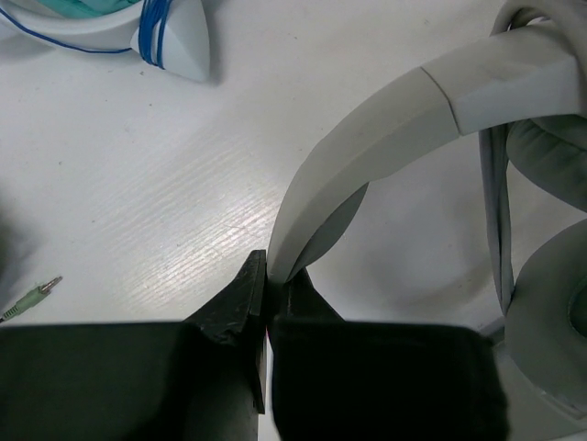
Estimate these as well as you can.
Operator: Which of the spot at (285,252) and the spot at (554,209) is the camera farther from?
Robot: the spot at (554,209)
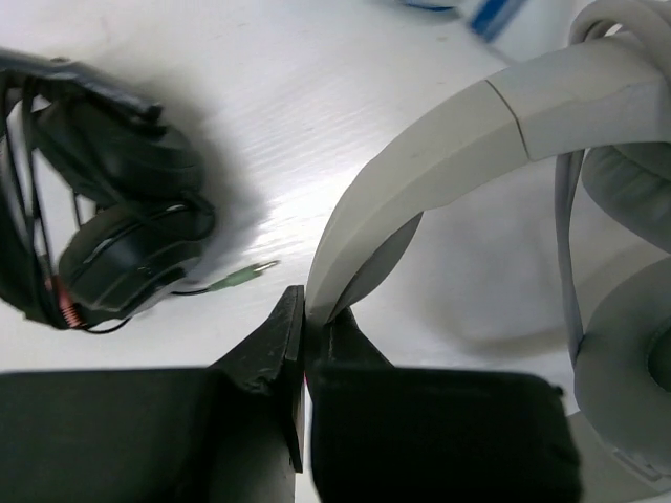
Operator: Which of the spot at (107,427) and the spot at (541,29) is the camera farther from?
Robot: the spot at (541,29)
